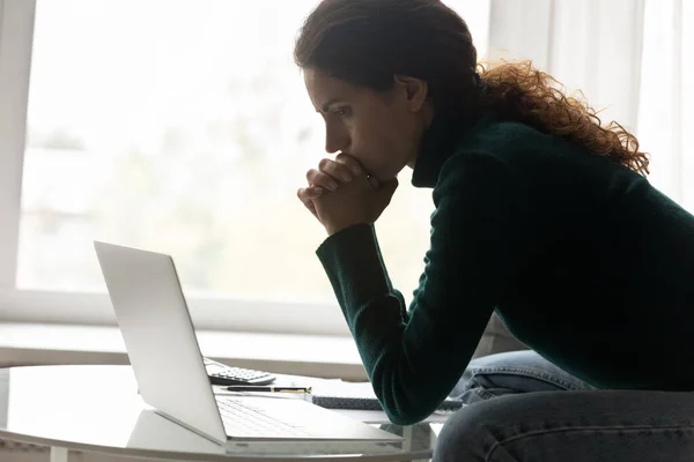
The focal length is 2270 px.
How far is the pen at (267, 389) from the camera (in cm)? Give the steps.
Edge pixels: (223, 388), (311, 389)
True size across the view ≈ 12.3 cm
Size in pixels = √((311 - 223)² + (389 - 388)²) = 88 px
Distance from the camera = focal length · true size / size in pixels = 2270 · 12.3 / 88 = 317.3 cm
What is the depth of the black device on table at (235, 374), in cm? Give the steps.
Edge pixels: (203, 362), (275, 379)
True size across the view ≈ 10.4 cm
Size in pixels = √((275 - 203)² + (379 - 362)²) = 74 px
Distance from the camera = focal length · true size / size in pixels = 2270 · 10.4 / 74 = 319.0 cm
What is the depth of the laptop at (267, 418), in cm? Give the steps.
Edge pixels: (95, 241), (352, 442)
True size across the view ≈ 41.0 cm
Size in pixels = √((352 - 95)² + (442 - 241)²) = 326 px
Distance from the camera = focal length · true size / size in pixels = 2270 · 41.0 / 326 = 285.5 cm
